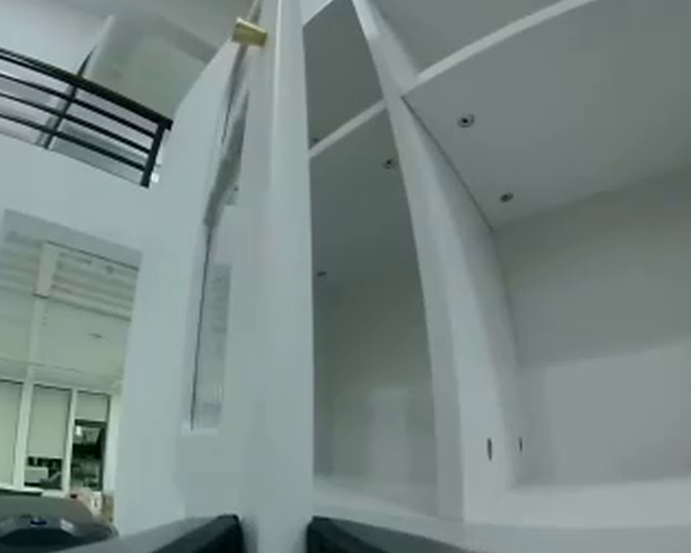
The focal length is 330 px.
Operator: Hey, which is nearer the camera, pixel <77, 343> or pixel <143, 123>? Return JSON.
Robot: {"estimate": "pixel <143, 123>"}
Operator: Hey, which is nearer the camera, pixel <119, 253> or pixel <365, 374>? Return JSON.
Robot: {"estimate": "pixel <365, 374>"}
Operator: Hey, which is nearer the camera, pixel <5, 174> or pixel <358, 356>? Return JSON.
Robot: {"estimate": "pixel <358, 356>"}
Operator: how far away is pixel <77, 343> from pixel <143, 123>
In m, please. Return JSON.
Robot: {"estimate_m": 2.34}
